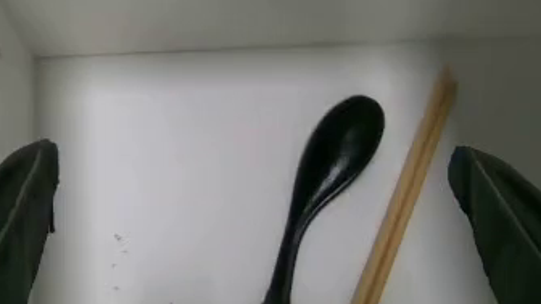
Based on this photo, what's the distance between the open white drawer at x=140, y=221 and the surface at x=359, y=161?
1: 49 millimetres 2: 78 millimetres 3: 126 millimetres
3: 126 millimetres

How far away does the surface at x=213, y=293 sit from the point where this was shot?
1: 458 millimetres 2: 281 millimetres
2: 281 millimetres

Report the depth value at the open white drawer at x=140, y=221.
1: 286 millimetres 2: 615 millimetres
1: 286 millimetres

Please determine how far apart the black spoon at x=334, y=148 and the surface at x=340, y=119 are. Measure in millimeters.
17 millimetres

Depth reading at the black spoon at x=334, y=148?
1: 294 millimetres 2: 605 millimetres 3: 143 millimetres
1: 294 millimetres

